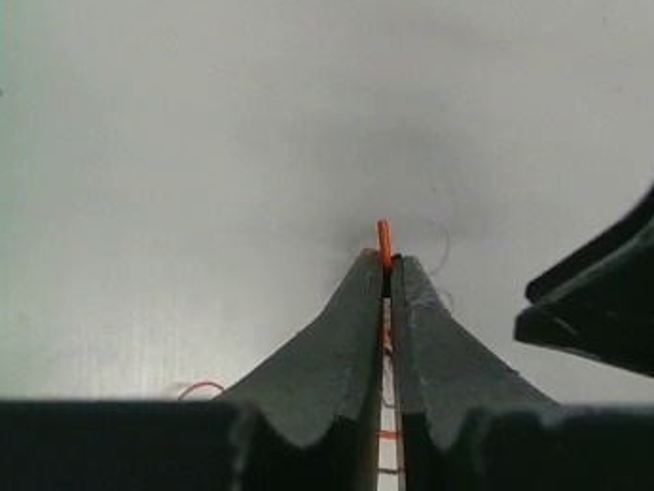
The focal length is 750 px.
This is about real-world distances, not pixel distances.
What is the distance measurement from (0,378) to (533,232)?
0.391 metres

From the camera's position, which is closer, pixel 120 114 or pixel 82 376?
pixel 82 376

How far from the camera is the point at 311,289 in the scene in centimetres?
50.7

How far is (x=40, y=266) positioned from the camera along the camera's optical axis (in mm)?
443

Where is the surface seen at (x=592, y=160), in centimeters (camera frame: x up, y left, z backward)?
(7.5, -23.4, -63.5)

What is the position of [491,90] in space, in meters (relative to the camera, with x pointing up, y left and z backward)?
(0.129, -0.137, -0.604)

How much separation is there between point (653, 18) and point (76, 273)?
1.946ft

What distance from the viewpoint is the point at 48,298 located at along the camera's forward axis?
0.442 metres

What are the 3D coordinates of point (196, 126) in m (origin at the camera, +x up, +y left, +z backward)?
(0.079, 0.086, -0.495)

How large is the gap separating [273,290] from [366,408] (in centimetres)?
41.8

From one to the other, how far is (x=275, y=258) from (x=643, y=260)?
252 mm

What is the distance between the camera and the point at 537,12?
0.642 m

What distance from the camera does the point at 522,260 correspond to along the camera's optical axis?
1.914 feet

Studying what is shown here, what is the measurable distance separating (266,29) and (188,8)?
0.184ft

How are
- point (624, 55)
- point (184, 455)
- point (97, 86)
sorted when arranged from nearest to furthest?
point (184, 455)
point (97, 86)
point (624, 55)

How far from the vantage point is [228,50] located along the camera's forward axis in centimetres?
51.3

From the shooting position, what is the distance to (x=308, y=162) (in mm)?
524

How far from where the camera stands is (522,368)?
1.858 ft

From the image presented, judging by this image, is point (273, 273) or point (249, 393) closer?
point (249, 393)

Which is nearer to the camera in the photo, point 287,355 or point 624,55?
point 287,355

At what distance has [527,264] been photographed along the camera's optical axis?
1.920 ft

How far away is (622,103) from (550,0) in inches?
4.61

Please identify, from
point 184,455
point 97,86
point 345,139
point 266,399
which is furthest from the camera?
point 345,139
